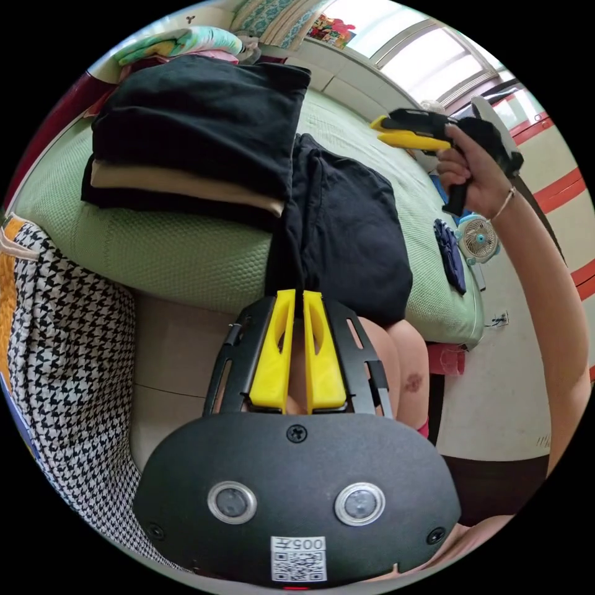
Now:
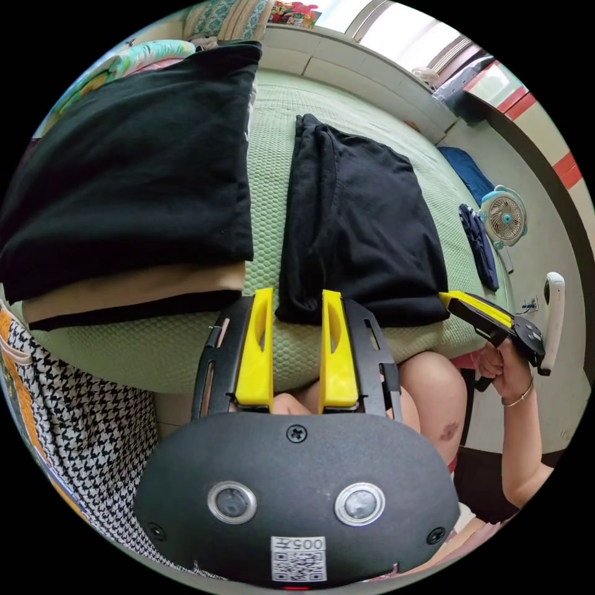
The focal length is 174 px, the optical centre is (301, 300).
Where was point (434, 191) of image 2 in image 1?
[413, 205]
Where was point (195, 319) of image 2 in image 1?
[241, 230]
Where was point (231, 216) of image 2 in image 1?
[286, 173]
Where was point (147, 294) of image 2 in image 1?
[225, 195]
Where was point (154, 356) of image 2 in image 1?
[196, 251]
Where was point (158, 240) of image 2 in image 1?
[254, 165]
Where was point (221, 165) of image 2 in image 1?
[284, 146]
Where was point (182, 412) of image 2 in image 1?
[160, 375]
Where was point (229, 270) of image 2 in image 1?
[277, 201]
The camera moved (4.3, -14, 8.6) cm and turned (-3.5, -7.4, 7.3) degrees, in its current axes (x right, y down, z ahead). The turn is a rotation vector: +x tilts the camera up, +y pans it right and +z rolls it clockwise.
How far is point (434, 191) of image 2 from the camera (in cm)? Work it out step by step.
In image 1: (413, 205)
Lens distortion: too large to triangulate
Depth by eye ≈ 43.9 cm
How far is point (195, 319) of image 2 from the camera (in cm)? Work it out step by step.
In image 1: (241, 230)
Lens distortion: too large to triangulate
Depth by eye ≈ 17.8 cm
